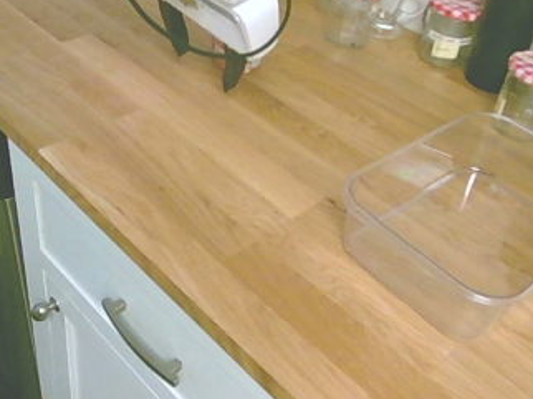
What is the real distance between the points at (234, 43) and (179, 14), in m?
0.118
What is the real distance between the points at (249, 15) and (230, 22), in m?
0.037
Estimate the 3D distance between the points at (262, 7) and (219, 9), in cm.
5.3
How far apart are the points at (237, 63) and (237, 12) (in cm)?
11.0
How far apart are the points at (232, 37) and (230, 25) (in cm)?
1.4
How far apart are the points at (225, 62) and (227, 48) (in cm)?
2.3
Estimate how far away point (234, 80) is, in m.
0.743
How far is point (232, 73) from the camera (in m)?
0.726
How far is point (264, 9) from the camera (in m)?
0.621
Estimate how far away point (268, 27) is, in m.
0.637
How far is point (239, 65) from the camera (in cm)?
72.3
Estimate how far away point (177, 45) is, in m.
0.786
